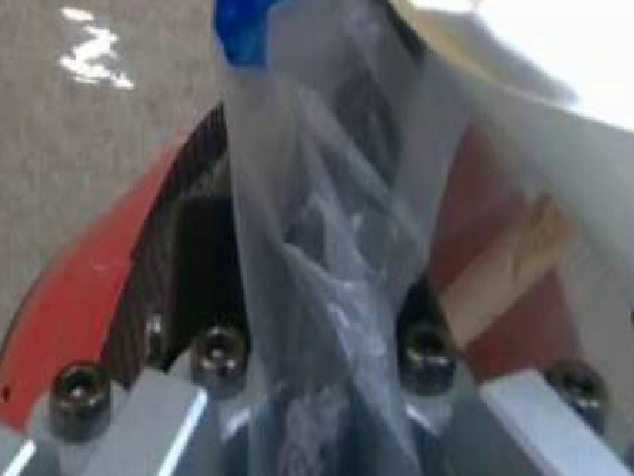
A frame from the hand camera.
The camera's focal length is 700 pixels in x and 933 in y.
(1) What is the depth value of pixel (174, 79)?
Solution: 20.2 inches
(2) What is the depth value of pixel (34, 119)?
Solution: 17.6 inches
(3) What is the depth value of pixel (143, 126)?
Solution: 19.3 inches
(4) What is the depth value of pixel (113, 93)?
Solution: 19.0 inches
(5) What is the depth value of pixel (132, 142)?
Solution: 19.0 inches
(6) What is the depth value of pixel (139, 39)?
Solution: 19.8 inches
